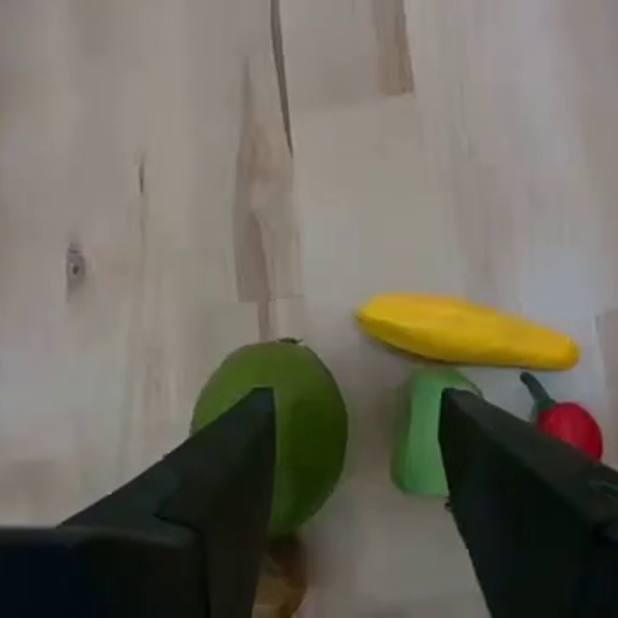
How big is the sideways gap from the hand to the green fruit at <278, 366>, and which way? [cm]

The arm's lateral step to align the jaws with the green fruit at <278, 366> is 1.8 centimeters left.

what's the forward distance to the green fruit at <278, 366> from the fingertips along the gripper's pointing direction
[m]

Along the gripper's pointing direction, the green fruit at <278, 366> lies ahead of the fingertips by 0.036 meters.

